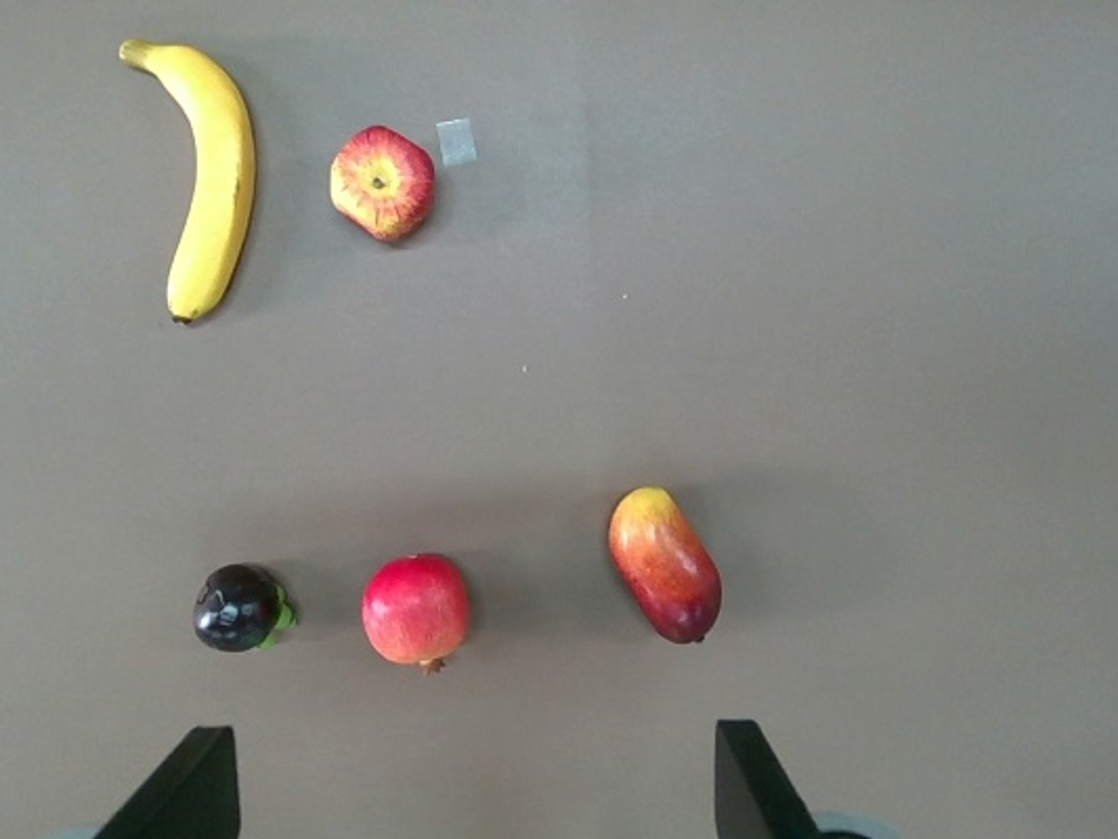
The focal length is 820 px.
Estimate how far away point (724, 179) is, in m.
0.582
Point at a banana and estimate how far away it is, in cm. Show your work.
Position in the image: (187, 74)
Edges: (177, 44), (224, 291)
Size in the image = sqrt((224 - 177)**2 + (291 - 44)**2) = 251 px
True size ~ 16.5 cm
Distance = focal length * true size / size in the image = 820 * 16.5 / 251 = 53.9 cm
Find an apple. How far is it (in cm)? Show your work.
Position in the image: (380, 168)
Edges: (341, 151), (426, 212)
Size in the image = sqrt((426 - 341)**2 + (212 - 151)**2) = 105 px
True size ~ 6.6 cm
Distance = focal length * true size / size in the image = 820 * 6.6 / 105 = 51.5 cm
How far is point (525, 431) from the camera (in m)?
0.610
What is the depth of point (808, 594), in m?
0.637
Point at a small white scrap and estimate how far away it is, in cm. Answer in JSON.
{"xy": [454, 133], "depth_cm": 57.2}
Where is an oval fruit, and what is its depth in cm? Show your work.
Position in the image: (668, 571)
Edges: (625, 495), (704, 633)
Size in the image = sqrt((704 - 625)**2 + (633 - 495)**2) = 159 px
True size ~ 11.3 cm
Distance = focal length * true size / size in the image = 820 * 11.3 / 159 = 58.3 cm
